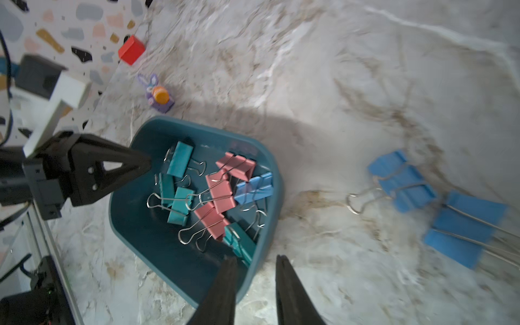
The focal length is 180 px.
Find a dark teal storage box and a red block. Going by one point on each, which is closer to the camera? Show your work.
Dark teal storage box: pixel (157, 247), depth ≈ 24.4 cm
Red block: pixel (130, 50), depth ≈ 44.4 cm
Depths: 24.4 < 44.4
Closer: dark teal storage box
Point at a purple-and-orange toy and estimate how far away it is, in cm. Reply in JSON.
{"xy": [158, 96], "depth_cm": 33.0}
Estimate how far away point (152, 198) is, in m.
0.309
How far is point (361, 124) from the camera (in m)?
0.211
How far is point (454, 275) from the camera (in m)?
0.154
